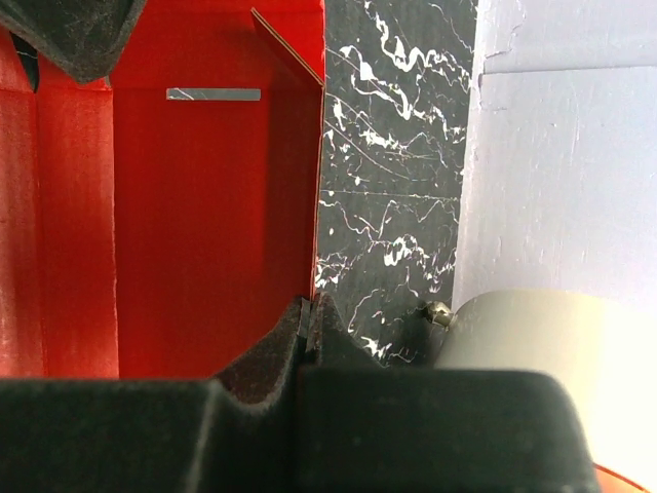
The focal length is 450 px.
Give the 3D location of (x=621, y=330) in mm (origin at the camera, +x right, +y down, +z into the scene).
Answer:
(252, 72, 376)

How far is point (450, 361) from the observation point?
42.1 cm

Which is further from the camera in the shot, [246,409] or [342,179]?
[342,179]

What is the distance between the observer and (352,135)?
12.75 inches

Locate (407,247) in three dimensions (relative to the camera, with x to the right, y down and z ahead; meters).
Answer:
(0.076, 0.001, 0.430)

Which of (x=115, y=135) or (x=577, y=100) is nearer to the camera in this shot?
(x=115, y=135)

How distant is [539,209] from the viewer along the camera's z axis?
0.522 metres

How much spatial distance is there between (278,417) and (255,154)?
0.379 feet

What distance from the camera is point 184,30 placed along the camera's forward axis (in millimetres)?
138

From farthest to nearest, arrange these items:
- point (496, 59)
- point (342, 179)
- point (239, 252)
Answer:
point (496, 59) > point (342, 179) > point (239, 252)

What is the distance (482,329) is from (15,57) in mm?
399

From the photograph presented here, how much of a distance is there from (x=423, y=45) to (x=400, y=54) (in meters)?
0.048

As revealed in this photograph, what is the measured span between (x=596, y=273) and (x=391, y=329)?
0.256m

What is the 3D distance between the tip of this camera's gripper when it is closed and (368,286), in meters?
0.226

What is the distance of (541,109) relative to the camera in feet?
1.688

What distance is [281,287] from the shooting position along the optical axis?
0.504 feet

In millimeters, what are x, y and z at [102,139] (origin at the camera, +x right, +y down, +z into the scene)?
(-81, -38, 159)

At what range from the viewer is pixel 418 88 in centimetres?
40.8

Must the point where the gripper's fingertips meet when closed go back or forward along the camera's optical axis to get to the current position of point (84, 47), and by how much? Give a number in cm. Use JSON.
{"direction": "back", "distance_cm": 2.3}

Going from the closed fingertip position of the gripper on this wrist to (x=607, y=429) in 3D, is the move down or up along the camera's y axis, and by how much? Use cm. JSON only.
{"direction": "down", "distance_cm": 11.0}

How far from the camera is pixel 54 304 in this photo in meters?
0.161

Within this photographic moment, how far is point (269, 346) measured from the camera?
0.315ft

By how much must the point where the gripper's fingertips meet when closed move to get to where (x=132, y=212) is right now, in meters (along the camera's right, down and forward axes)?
(-0.065, -0.032, 0.014)

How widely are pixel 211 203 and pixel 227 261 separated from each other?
2.1 centimetres

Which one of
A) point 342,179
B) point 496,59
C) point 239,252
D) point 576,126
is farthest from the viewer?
point 496,59

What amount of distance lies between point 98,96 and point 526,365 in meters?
0.352

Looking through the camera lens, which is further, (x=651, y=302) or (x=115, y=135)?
(x=651, y=302)
